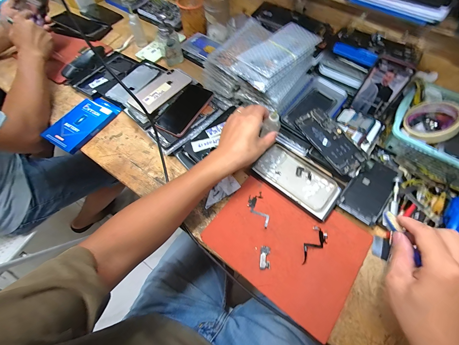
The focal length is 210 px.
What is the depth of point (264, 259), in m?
0.38
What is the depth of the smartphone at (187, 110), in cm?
52.4
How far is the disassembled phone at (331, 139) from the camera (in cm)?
46.2
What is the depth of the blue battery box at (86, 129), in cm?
53.6
